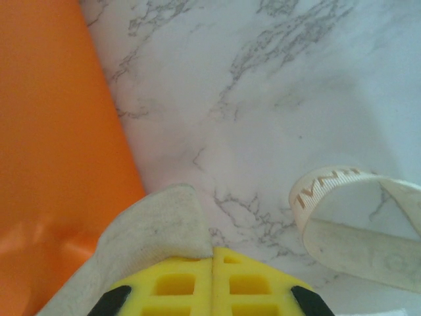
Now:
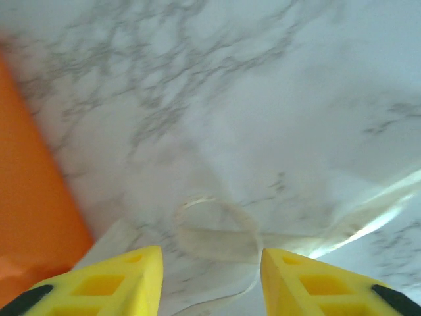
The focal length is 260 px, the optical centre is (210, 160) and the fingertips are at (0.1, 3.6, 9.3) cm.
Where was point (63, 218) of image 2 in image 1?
[117, 171]
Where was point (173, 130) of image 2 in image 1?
[312, 53]
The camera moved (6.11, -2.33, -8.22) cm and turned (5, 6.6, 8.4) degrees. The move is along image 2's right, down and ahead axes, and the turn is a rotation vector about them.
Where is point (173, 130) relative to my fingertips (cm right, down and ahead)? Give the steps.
Match in image 1: (312, 53)
Lens distortion: small
With the camera's turn undone = (312, 53) rotated by (-5, -6.6, -8.4) degrees = (262, 71)
Shift in x = 262 - 173 = 89 px
Pixels from centre = 262 - 210 = 52 px
Depth = (focal length * move right - pixels from centre * move ahead) / shift = (260 * 6.11 - 52 * (-8.22)) / 89 = (1588.6 - (-427.44)) / 89 = 2016.04 / 89 = 22.7 cm
Right of the camera = (x - centre x) * depth / focal length = (173 - 210) * 22.7 / 260 = -3.2 cm
Down from the camera = (y - centre y) * depth / focal length = (130 - 160) * 22.7 / 260 = -2.6 cm
Offset = (right, down, depth) - fingertips = (-3.2, -2.6, 22.7) - (0.1, 3.6, 9.3) = (-3.3, -6.2, 13.4) cm
Between the fingers? no
